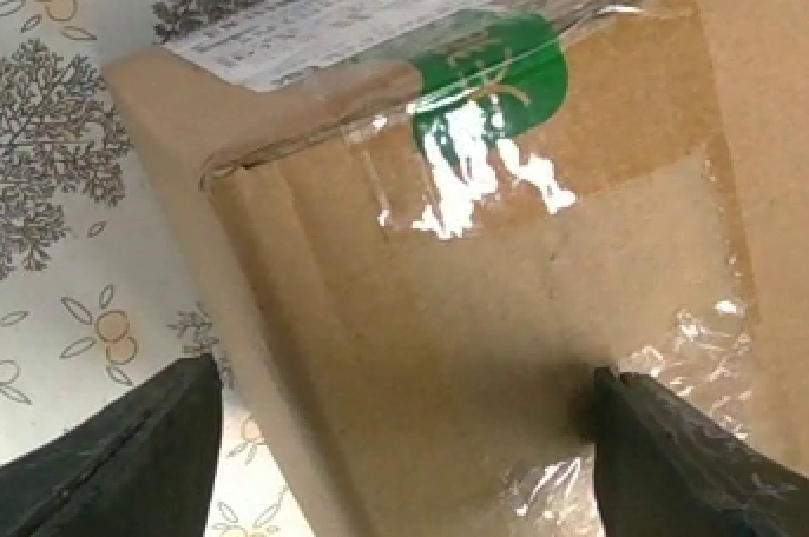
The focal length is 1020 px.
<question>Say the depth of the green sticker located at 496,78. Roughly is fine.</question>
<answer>Around 13 cm.</answer>
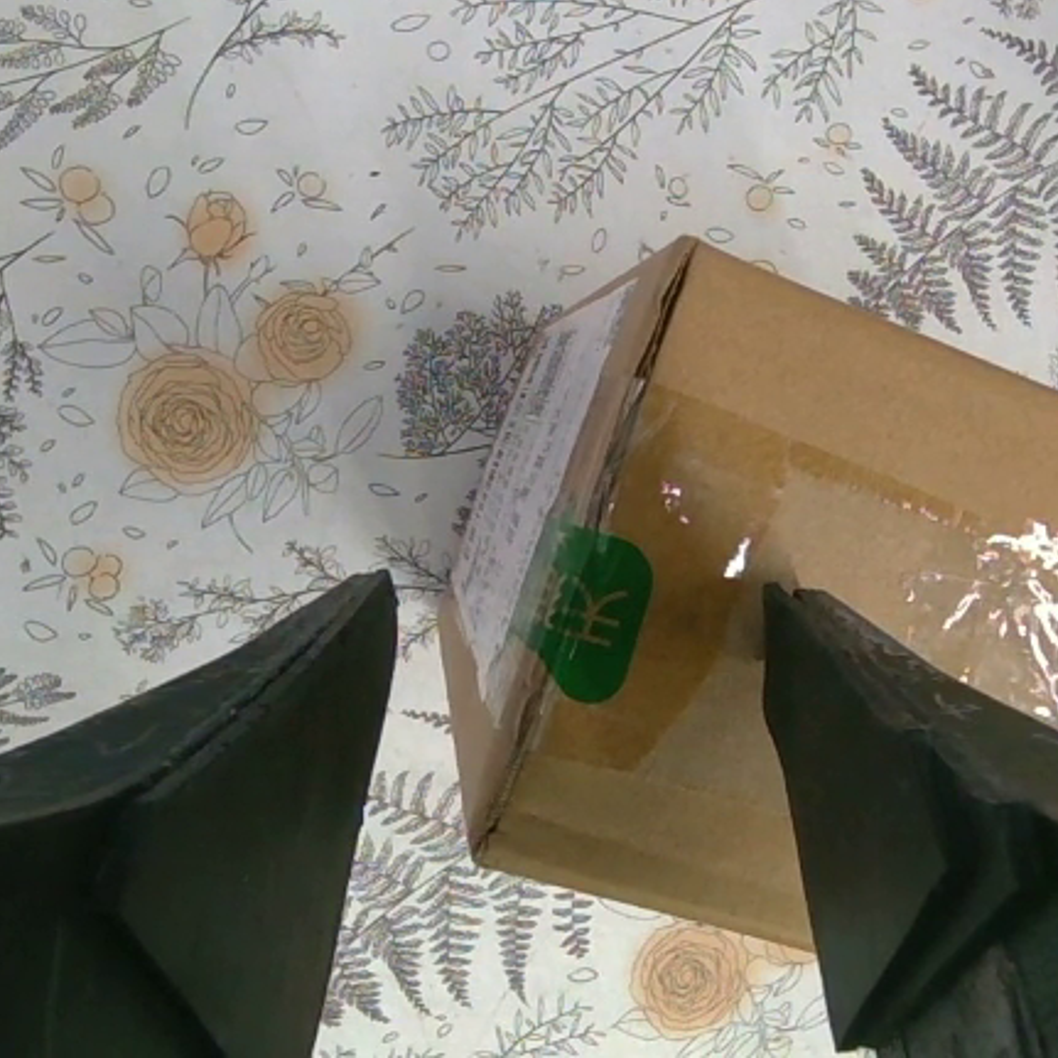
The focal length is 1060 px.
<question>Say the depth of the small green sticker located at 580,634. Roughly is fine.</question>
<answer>Around 15 cm.</answer>
